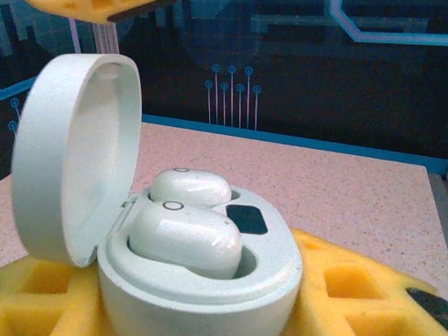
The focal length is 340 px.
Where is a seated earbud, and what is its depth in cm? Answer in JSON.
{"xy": [196, 238], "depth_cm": 6.3}
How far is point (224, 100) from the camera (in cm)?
76.4
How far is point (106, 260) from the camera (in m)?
0.065
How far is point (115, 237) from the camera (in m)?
0.069
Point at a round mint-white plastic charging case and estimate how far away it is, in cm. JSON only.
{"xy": [72, 86], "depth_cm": 5.9}
